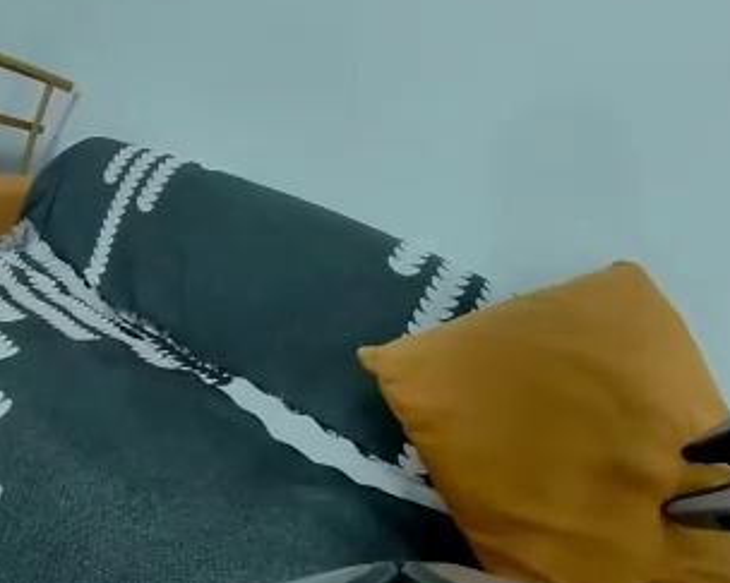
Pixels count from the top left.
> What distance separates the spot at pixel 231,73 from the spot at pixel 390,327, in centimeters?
Approximately 56.8 centimeters.
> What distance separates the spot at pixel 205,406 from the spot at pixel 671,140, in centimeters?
Approximately 75.5 centimeters.
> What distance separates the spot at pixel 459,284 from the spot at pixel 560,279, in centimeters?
Approximately 15.3 centimeters.
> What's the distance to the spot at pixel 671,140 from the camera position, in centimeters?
About 44.9 centimeters from the camera.
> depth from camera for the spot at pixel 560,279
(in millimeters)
The depth is 491 millimeters.
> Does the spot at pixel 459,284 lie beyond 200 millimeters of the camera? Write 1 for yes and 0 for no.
1
